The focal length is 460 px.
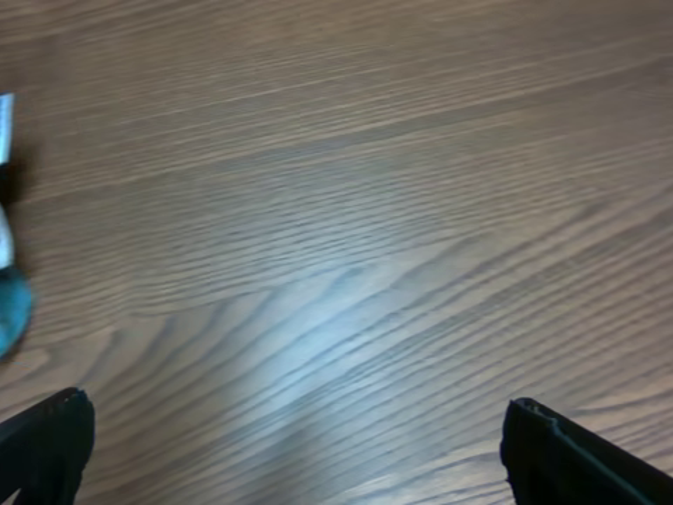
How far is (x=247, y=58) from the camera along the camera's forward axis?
0.318 metres

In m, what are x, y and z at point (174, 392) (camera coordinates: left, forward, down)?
(0.090, 0.247, 0.078)

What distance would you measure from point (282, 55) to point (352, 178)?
106mm

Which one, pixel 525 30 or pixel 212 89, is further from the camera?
pixel 525 30

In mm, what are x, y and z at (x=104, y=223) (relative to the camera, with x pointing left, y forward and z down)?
(141, 266, -18)

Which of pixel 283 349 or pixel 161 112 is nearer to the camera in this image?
pixel 283 349

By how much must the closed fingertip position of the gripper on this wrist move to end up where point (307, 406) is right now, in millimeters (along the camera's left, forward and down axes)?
(8, 163, 53)

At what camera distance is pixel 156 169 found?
0.283 m

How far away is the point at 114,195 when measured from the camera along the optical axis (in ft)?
0.894

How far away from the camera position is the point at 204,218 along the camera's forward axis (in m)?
0.279

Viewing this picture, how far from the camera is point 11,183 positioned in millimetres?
263

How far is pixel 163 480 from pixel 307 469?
0.077 metres

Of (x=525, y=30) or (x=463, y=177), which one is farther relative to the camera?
(x=525, y=30)

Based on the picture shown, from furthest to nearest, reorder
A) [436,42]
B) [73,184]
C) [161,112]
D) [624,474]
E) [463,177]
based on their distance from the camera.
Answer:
[436,42], [463,177], [161,112], [73,184], [624,474]

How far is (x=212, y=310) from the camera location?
0.263 m

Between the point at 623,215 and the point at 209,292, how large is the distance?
0.289m

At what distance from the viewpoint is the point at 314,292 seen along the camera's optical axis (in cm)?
27.8

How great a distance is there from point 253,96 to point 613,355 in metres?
0.290

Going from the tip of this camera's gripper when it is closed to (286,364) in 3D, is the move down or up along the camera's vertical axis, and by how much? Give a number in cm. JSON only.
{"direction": "down", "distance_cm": 3.1}

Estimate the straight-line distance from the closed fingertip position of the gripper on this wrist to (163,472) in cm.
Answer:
18.2

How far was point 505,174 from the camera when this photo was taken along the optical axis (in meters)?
0.327

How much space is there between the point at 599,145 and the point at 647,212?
0.191 ft

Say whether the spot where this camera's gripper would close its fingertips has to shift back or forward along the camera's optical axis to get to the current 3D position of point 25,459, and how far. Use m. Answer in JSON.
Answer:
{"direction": "back", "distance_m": 0.026}

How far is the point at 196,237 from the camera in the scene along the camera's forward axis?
27.4cm

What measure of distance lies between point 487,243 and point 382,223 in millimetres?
71

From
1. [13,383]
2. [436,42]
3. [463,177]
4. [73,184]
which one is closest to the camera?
[13,383]

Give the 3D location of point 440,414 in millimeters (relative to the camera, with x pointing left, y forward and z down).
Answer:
(-60, 270, 94)
